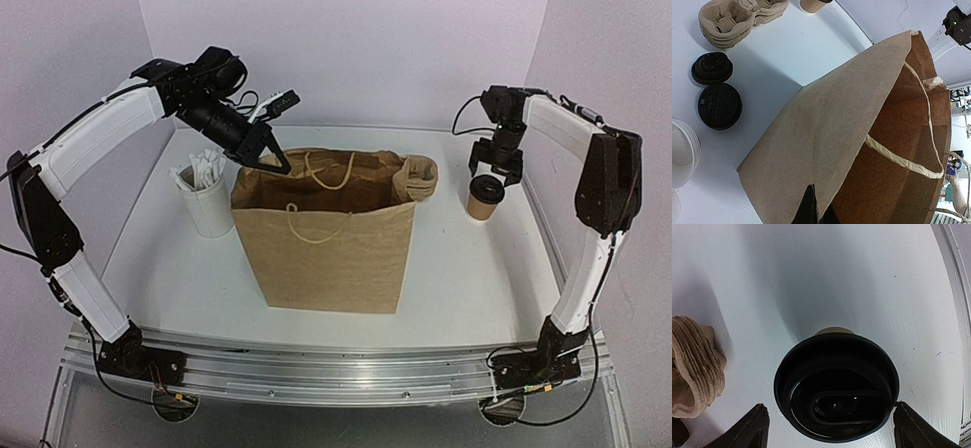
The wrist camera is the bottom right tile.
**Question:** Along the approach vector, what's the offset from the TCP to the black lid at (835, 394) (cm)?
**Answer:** 1.0 cm

